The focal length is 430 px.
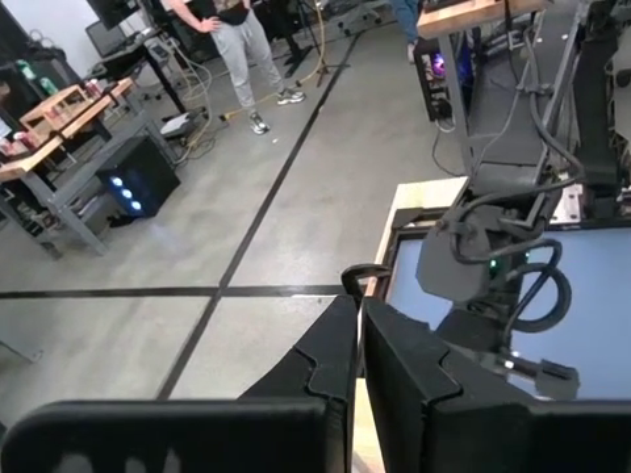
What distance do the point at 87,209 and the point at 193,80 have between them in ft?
8.35

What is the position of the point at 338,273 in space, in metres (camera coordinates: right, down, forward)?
(0.118, 0.194, 2.209)

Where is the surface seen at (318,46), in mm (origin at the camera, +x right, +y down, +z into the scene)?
(39, -2341, 5258)

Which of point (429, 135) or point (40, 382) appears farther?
point (429, 135)

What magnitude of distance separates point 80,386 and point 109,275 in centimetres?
99.2

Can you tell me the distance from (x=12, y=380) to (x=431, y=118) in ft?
10.55

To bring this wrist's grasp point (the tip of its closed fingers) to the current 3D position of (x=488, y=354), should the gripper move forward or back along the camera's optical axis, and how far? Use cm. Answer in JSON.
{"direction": "forward", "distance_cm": 25.8}

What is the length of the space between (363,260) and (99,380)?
5.102 ft

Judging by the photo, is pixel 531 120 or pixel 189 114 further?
pixel 189 114

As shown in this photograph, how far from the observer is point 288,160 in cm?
344.6

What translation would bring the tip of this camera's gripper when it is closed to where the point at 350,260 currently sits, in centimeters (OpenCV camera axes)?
(17.3, 10.9, 215.2)

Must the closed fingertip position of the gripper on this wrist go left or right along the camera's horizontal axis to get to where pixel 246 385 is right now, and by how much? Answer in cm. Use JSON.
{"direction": "left", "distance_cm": 31.7}

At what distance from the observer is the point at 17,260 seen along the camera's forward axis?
3.99 metres

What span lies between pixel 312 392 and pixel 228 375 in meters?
2.04

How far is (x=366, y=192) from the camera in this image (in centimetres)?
269.7

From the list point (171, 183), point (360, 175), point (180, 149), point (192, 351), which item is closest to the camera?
point (192, 351)

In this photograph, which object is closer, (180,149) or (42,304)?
(42,304)

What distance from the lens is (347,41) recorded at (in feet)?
17.01

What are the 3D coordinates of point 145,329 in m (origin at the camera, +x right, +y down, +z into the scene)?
(-0.990, 0.539, 2.462)

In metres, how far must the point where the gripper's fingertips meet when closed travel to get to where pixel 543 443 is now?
0.07

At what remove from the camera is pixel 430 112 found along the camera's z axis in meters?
2.99

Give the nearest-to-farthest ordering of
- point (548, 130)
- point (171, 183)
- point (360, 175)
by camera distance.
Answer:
point (548, 130) < point (360, 175) < point (171, 183)

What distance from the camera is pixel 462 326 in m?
0.39

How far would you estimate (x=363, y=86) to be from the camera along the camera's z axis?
4.06m

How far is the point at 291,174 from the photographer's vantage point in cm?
327.5

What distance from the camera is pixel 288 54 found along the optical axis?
5302 mm

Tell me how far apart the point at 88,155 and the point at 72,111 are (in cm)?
35.7
